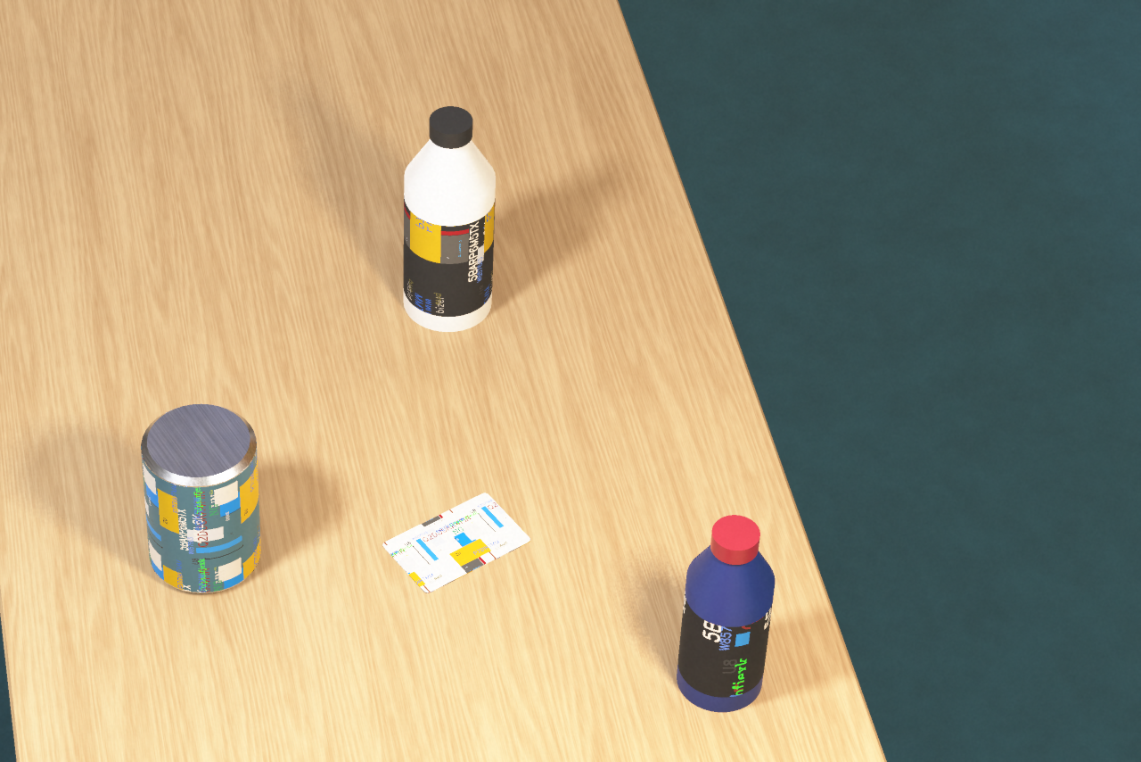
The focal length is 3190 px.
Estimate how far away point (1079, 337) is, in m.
3.548
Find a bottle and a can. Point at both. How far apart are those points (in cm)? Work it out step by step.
Bottle: pixel (448, 227), depth ≈ 222.0 cm
Can: pixel (201, 498), depth ≈ 203.5 cm
Difference in the image plane ≈ 23.6 cm
Depth difference = 222.0 - 203.5 = 18.5 cm
Straight-line distance = sqrt(difference in the image plane^2 + depth difference^2) = sqrt(23.6^2 + 18.5^2) = 30.0 cm
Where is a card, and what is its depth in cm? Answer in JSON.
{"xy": [455, 542], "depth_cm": 214.4}
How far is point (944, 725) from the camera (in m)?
3.143
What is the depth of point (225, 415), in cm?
206.7
